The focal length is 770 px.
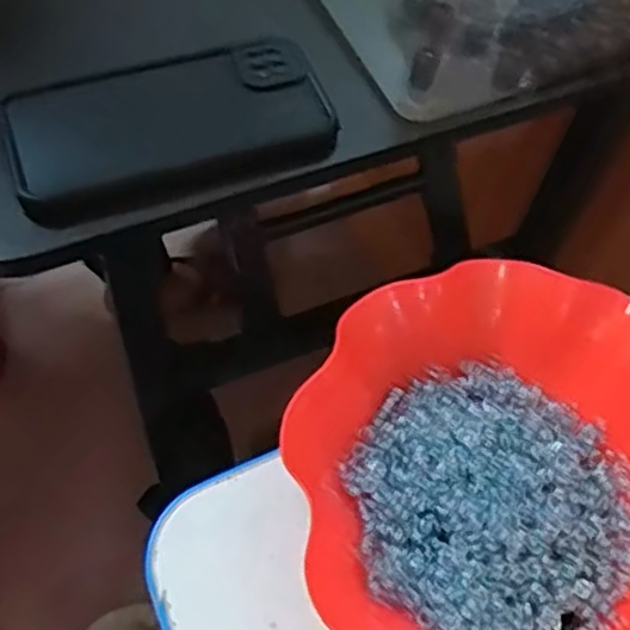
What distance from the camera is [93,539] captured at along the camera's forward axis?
1.100 meters

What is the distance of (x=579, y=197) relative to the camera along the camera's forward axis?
631 millimetres

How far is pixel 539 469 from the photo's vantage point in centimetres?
39.3

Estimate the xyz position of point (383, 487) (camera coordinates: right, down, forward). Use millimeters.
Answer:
(34, 85, 383)

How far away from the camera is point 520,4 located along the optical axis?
457 mm

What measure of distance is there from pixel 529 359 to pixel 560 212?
244mm

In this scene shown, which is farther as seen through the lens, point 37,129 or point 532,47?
point 532,47

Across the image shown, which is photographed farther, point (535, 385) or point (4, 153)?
point (535, 385)

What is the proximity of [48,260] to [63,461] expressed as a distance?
0.846 m

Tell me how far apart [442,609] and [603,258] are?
1.318 feet

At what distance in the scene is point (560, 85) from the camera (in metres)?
0.440

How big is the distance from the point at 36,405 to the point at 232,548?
2.768 ft

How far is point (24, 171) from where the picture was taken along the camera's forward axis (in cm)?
36.7

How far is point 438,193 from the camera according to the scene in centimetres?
61.4

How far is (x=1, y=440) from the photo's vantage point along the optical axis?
1.128m

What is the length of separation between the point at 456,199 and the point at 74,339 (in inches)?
29.60

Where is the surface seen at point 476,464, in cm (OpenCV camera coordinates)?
(8.0, 7.4, 38.6)

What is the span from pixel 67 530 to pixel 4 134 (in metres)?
0.848

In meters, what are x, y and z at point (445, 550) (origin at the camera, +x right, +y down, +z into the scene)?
(0.061, 0.110, 0.367)

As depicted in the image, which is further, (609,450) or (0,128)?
(609,450)

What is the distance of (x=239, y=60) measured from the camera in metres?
0.413
